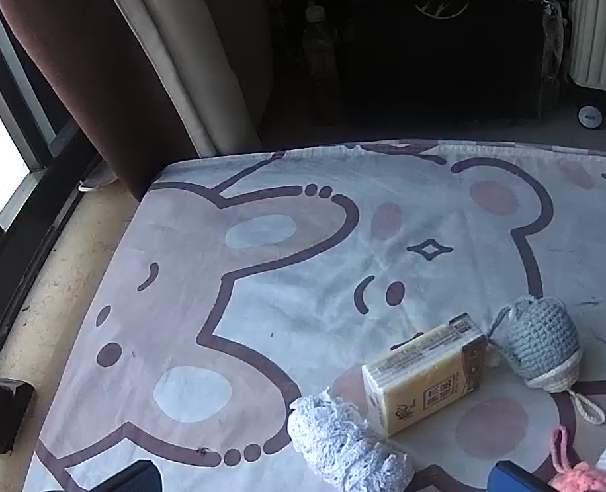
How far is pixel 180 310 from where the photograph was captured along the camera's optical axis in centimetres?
40.9

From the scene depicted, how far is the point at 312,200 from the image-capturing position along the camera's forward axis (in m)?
0.474

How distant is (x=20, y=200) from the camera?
19.66 inches

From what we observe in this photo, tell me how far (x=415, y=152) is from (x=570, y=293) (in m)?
0.219

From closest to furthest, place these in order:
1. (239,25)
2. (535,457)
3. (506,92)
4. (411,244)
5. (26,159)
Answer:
(535,457) < (411,244) < (26,159) < (239,25) < (506,92)

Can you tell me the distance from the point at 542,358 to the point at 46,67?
48.3cm

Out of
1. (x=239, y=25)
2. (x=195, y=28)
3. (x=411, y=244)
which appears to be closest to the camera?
(x=411, y=244)

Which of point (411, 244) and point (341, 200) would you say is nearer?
point (411, 244)

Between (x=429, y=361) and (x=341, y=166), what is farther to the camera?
(x=341, y=166)

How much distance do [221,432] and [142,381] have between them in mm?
87

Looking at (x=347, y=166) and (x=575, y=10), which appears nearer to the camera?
(x=347, y=166)

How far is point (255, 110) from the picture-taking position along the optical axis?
29.82 inches

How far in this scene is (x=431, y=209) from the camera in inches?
17.33

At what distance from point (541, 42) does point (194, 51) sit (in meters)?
0.568

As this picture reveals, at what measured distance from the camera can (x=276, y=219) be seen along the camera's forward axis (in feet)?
1.531

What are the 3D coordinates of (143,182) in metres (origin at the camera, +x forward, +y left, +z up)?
(0.575, 0.191, 0.082)

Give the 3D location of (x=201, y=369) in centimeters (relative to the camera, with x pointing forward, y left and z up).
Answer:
(36.0, 7.7, -9.1)

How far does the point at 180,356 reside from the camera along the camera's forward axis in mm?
373

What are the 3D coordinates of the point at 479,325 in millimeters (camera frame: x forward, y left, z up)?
(342, -129, -55)

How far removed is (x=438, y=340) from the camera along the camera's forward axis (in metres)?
0.279

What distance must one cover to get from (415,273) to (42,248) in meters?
0.496

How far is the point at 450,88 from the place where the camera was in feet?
2.547

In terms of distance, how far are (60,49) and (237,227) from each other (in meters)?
0.250
